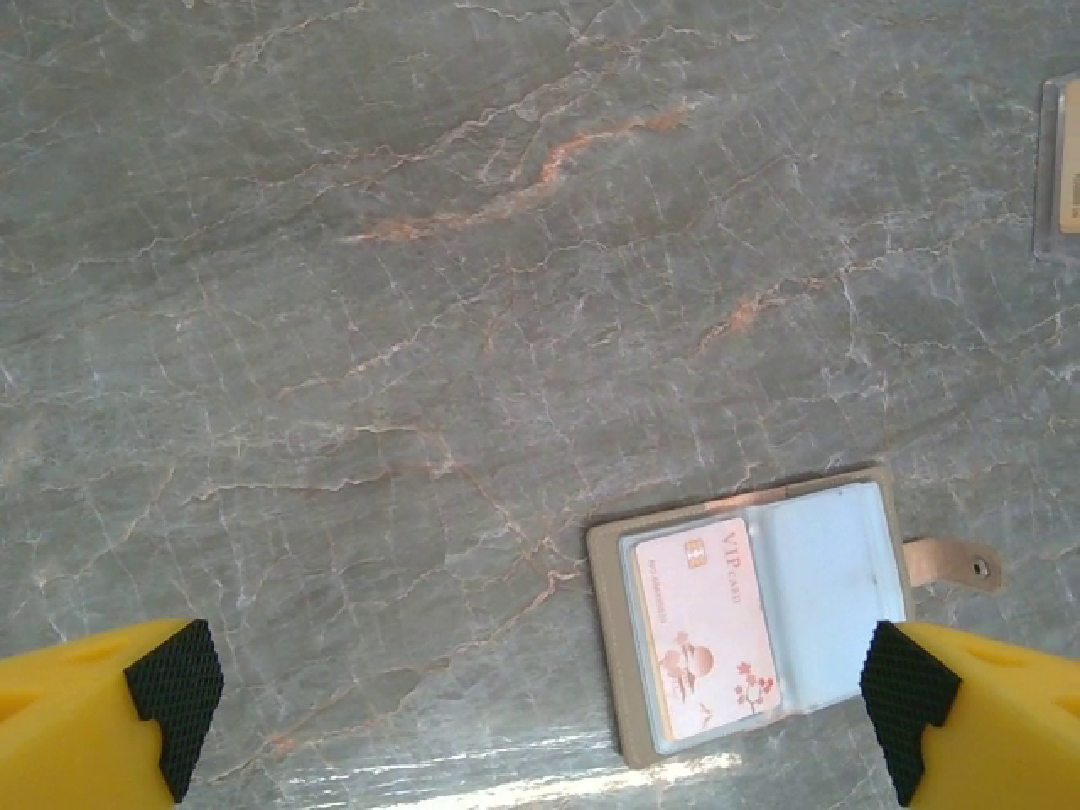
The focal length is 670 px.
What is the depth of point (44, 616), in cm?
23.8
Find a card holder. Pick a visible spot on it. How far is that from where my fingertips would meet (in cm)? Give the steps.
Where the fingertips would meet: at (540, 652), depth: about 9.4 cm
Card holder: at (822, 549), depth: about 30.5 cm
Ahead = object depth - fingertip depth = 30.5 - 9.4 = 21.1 cm
Right of the fingertips: about 13.3 cm
Down from the fingertips: about 3.1 cm
Straight-line distance = sqrt(ahead^2 + right^2 + down^2) = sqrt(21.1^2 + 13.3^2 + 3.1^2) = 25.1 cm
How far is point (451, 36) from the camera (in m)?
0.292
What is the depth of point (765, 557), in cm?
29.9
